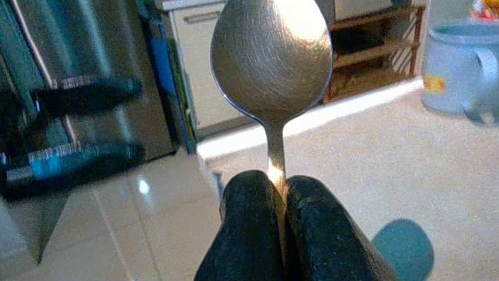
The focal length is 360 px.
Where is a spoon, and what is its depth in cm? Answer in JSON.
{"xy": [273, 44], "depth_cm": 11.9}
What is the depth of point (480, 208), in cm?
23.9
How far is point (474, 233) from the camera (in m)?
0.22
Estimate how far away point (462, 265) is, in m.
0.20
